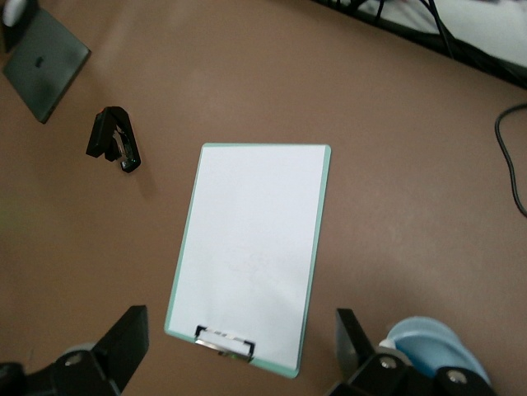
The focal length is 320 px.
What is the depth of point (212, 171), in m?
0.52
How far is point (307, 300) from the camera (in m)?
0.41
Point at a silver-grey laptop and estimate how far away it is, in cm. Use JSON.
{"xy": [46, 61], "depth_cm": 80.3}
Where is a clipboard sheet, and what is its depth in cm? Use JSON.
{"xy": [244, 278], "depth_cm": 45.4}
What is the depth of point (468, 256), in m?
0.35
